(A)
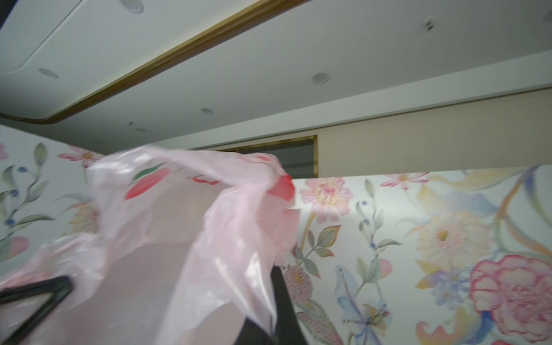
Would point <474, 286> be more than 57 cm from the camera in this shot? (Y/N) N
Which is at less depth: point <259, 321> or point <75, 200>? point <259, 321>
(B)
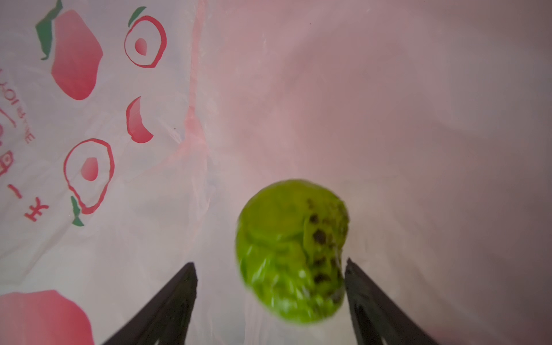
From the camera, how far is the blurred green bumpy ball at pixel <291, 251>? about 9.0 cm
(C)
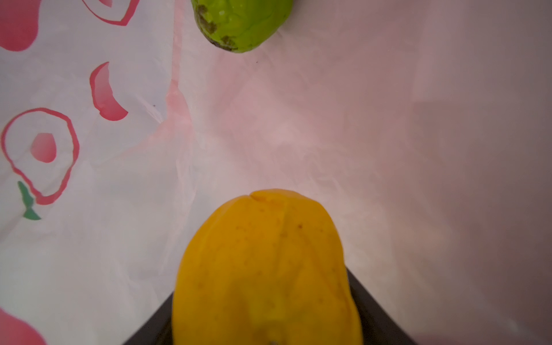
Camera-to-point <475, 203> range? about 9.3 cm
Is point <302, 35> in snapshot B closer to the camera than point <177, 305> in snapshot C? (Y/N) N
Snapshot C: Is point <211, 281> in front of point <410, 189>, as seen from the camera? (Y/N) Y
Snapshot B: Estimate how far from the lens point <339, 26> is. about 13.0 cm
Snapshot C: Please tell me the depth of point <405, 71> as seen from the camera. about 9.6 cm
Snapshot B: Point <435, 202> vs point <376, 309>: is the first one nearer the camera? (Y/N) N
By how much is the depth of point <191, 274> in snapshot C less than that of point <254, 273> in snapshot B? 3.0 cm
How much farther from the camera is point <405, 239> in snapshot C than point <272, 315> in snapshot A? 6.4 cm
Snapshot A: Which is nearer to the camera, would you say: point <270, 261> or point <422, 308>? point <270, 261>
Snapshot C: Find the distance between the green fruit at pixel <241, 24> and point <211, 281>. about 12.0 cm
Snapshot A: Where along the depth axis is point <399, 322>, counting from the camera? about 30.2 cm
